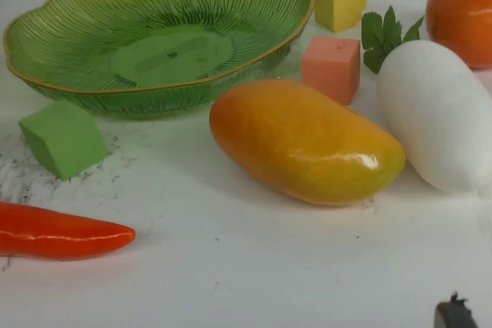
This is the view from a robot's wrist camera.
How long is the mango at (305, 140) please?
112 mm
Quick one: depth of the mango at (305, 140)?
288 mm
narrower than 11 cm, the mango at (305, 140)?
yep
